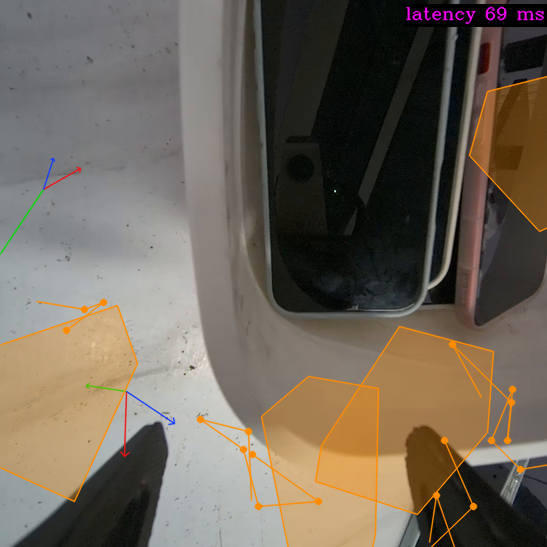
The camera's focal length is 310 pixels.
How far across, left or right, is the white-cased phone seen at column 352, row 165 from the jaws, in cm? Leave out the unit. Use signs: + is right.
2.6
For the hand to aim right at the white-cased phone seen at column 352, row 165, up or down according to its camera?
up
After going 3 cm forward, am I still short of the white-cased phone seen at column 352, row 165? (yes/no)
yes
